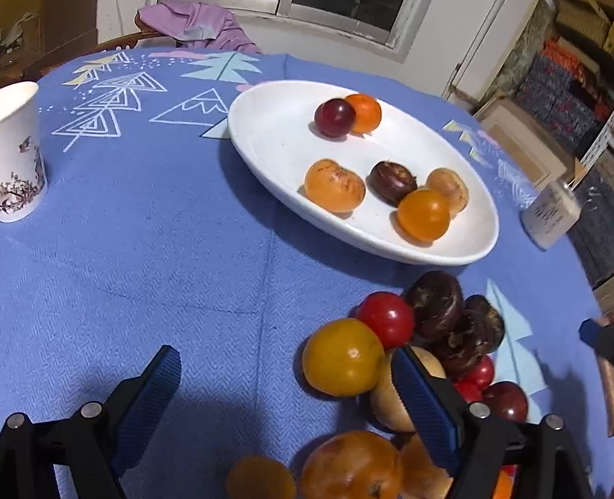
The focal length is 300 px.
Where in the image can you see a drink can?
(553, 213)

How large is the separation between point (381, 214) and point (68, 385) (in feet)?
0.757

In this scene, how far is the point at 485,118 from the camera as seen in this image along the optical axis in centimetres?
123.6

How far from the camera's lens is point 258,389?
0.421ft

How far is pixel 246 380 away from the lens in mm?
129

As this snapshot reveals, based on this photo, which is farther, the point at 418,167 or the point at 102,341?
the point at 418,167

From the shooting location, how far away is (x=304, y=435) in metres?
0.120

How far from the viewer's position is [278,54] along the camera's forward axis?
0.431 metres

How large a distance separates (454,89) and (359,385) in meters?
1.638

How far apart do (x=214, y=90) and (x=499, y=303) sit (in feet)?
1.217

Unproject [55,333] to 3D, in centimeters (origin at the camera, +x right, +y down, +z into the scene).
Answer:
(-12.9, 4.1, 10.7)

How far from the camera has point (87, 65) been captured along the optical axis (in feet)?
0.973

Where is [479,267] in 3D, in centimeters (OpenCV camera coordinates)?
(15.9, 1.4, 24.0)

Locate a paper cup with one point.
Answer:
[2, 155]

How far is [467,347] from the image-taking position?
0.141 m

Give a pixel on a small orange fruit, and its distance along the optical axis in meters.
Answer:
(261, 486), 0.083 meters

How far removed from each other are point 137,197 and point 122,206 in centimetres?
1.3

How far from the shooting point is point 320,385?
0.396 ft

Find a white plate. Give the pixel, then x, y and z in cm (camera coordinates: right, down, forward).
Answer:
[280, 146], at (-2.2, -9.0, 24.7)

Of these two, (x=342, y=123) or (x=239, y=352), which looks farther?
(x=342, y=123)
